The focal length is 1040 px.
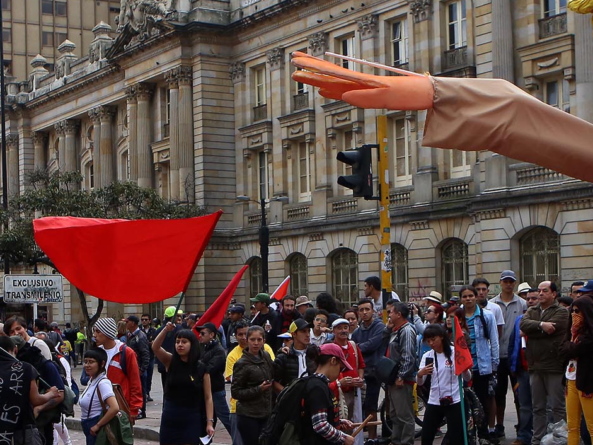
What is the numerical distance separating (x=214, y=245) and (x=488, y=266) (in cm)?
1588

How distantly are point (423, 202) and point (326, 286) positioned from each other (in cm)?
633

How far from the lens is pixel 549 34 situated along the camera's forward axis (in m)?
31.1

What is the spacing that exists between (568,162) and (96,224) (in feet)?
17.5

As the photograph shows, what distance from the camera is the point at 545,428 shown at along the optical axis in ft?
38.7

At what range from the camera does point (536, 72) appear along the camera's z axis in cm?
3120

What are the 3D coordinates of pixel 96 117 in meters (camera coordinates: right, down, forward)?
(-10.27, -5.37, 53.10)

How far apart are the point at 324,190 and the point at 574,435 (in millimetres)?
29330

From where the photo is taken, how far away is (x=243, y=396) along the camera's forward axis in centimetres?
1058

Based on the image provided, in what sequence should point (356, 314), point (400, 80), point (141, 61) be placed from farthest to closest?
point (141, 61), point (356, 314), point (400, 80)

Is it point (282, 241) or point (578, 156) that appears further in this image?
point (282, 241)

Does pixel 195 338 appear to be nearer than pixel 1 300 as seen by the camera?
Yes

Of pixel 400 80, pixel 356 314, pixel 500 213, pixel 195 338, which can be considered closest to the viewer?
pixel 400 80

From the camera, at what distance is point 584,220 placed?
28.5 m

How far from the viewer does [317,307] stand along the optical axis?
15.5 metres

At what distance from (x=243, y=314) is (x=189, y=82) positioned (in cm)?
2844

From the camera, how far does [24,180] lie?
57.9 metres

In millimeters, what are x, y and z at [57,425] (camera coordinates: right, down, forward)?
(-3438, 2917, 14787)

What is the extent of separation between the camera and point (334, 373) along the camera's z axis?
799 centimetres

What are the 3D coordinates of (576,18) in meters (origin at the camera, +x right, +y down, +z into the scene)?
(7.92, -5.76, 29.81)

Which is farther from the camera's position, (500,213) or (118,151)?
(118,151)

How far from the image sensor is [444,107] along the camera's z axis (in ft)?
20.7

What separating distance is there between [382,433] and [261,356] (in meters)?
3.17
